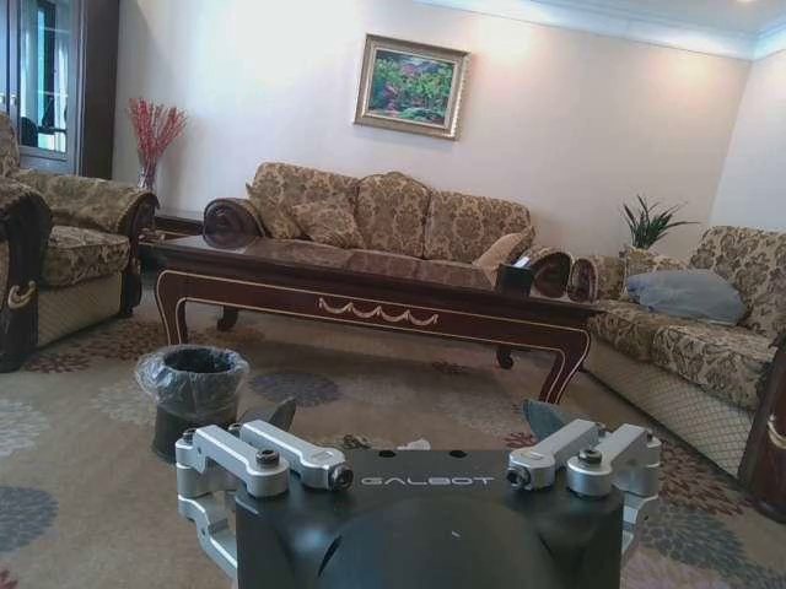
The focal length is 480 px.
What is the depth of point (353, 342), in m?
2.682
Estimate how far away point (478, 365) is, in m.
2.635
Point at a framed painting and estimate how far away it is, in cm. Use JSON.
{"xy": [413, 82], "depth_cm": 364.3}
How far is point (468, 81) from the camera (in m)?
3.668
